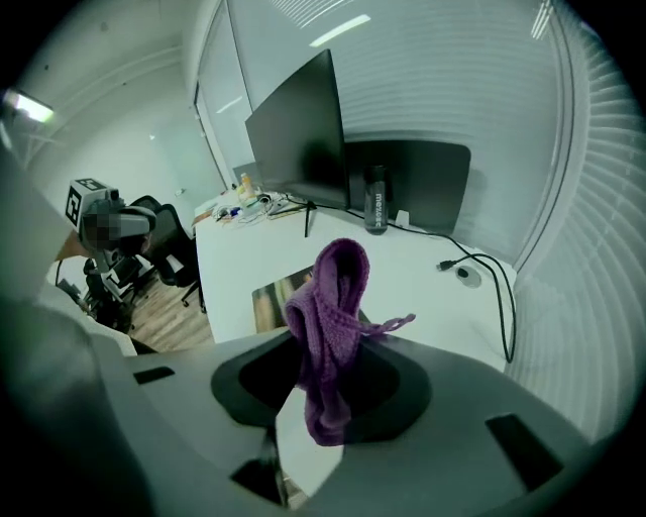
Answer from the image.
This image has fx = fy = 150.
### Estimate how far from the lens the cloth at (330, 324) is. In cm, please. Tell me briefly.
The camera is 7.9 centimetres from the cloth at (330, 324).

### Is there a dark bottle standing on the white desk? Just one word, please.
Yes

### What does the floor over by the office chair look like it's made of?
wood or wood-look planks

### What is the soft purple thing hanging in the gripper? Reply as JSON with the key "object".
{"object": "cloth"}

